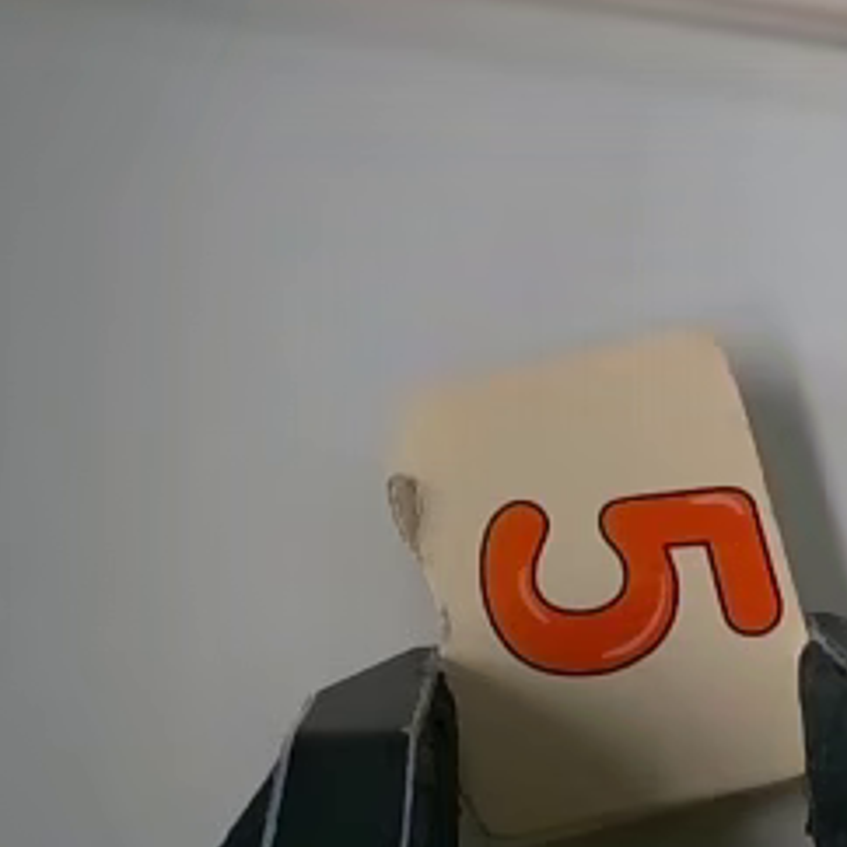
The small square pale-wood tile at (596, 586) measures 27 mm across.
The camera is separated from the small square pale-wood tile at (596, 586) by 101 mm.
